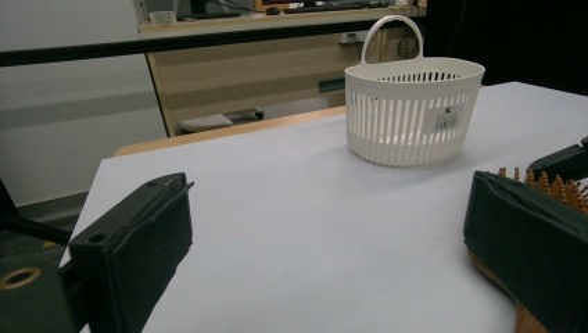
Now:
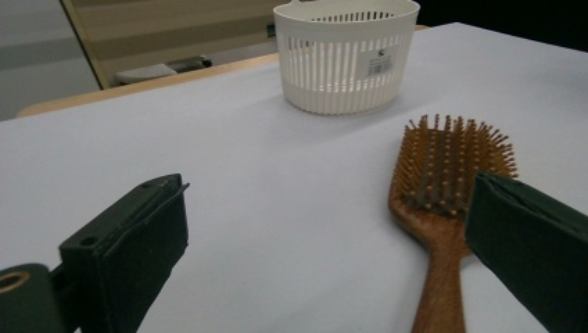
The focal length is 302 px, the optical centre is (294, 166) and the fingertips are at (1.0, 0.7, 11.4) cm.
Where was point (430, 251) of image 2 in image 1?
[517, 301]
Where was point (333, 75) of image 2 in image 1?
[399, 129]
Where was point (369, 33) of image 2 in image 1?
[437, 92]
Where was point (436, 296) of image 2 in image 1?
out of view
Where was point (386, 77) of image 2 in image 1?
[451, 132]
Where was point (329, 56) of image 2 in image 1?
[396, 111]
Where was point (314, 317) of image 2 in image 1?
out of view
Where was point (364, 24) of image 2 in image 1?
[432, 83]
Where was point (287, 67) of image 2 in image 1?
[354, 120]
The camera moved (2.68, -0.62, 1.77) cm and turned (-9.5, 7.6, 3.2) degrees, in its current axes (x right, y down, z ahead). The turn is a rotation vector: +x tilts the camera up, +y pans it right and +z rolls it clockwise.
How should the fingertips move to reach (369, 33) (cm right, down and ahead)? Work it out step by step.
In image 1: (437, 92)
Lens distortion: small
With the camera's turn undone = (437, 92) rotated by (9.5, -7.6, -3.2) degrees = (391, 35)
Parallax in x = 391 − 369 = 22 px
Pixels from centre = 391 − 294 = 97 px
Depth = (focal length × move right − pixels from centre × move ahead) ÷ parallax = (302 × 2.68 − 97 × 1.77) ÷ 22 = (809.36 − 171.69) ÷ 22 = 637.67 ÷ 22 = 29.0 cm
Right of the camera = (x − centre x) × depth ÷ focal length = (369 − 294) × 29.0 ÷ 302 = 7.2 cm
Down from the camera = (y − centre y) × depth ÷ focal length = (33 − 166) × 29.0 ÷ 302 = -12.8 cm
Offset = (right, down, depth) − fingertips = (7.2, -12.8, 29.0) − (1.0, 0.7, 11.4) = (6.2, -13.5, 17.6) cm
Between the fingers? no
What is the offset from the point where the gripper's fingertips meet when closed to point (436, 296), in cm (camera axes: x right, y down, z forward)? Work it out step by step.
In image 1: out of view, so can't triangulate
Depth ≈ 15.8 cm
Right of the camera = (x − centre x) × depth ÷ focal length = (436 − 294) × 15.8 ÷ 302 = 7.4 cm
Down from the camera = (y − centre y) × depth ÷ focal length = (296 − 166) × 15.8 ÷ 302 = 6.8 cm
Offset = (right, down, depth) − fingertips = (7.4, 6.8, 15.8) − (1.0, 0.7, 11.4) = (6.4, 6.1, 4.4) cm
Between the fingers? no
